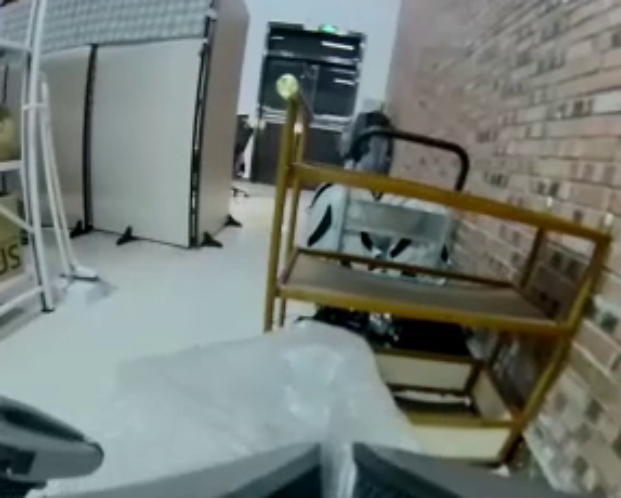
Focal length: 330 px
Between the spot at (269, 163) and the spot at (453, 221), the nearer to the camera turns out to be the spot at (453, 221).
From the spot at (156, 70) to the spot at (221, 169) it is 0.83 metres.
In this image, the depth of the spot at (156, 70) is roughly 1.87 metres.
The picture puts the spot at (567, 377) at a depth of 0.59 metres.
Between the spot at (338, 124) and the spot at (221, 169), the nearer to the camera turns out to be the spot at (221, 169).
